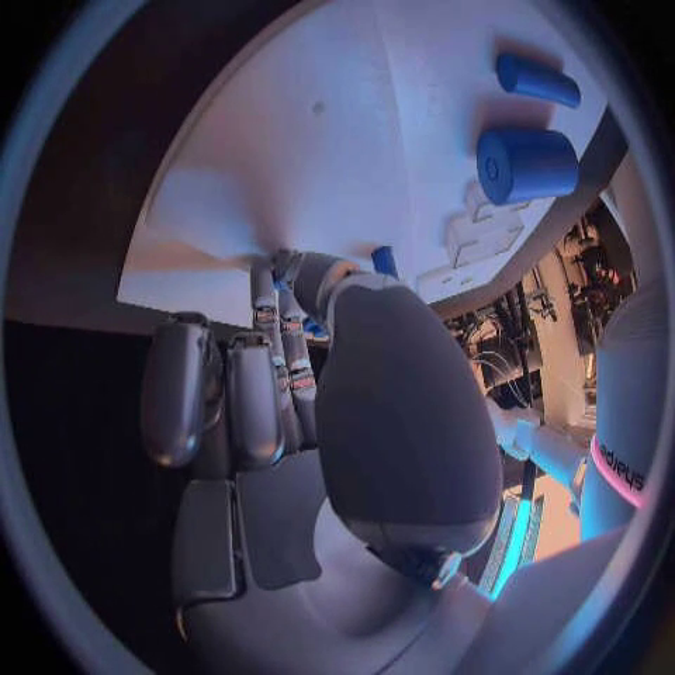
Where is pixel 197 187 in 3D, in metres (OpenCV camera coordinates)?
(-0.059, -0.052, 0.060)

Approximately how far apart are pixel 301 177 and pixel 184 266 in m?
0.092

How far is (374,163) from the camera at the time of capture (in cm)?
7.8

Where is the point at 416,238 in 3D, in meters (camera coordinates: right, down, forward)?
(0.069, -0.065, 0.140)

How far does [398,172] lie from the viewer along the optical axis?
3.26 inches

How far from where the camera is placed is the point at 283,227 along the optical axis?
0.327 ft

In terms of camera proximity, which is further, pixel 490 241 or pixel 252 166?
pixel 490 241

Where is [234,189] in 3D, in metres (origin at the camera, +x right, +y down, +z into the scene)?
(-0.044, -0.053, 0.069)

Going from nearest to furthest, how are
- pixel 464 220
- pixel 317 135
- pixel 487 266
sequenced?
pixel 317 135
pixel 464 220
pixel 487 266

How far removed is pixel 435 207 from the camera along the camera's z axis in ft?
0.360

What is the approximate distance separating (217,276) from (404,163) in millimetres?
137

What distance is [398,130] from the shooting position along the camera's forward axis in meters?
0.062

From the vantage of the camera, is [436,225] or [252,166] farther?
[436,225]

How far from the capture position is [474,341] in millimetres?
1258

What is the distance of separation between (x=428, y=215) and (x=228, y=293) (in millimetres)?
172

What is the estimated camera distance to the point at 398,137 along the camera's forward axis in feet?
0.215

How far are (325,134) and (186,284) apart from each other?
13.3cm

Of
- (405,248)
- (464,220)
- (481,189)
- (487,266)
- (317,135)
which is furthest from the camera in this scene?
(487,266)

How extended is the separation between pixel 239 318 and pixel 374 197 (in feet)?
0.620

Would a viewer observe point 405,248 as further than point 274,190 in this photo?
Yes

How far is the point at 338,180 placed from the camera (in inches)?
3.25

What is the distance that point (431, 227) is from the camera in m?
0.129

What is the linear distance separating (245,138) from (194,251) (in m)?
0.068
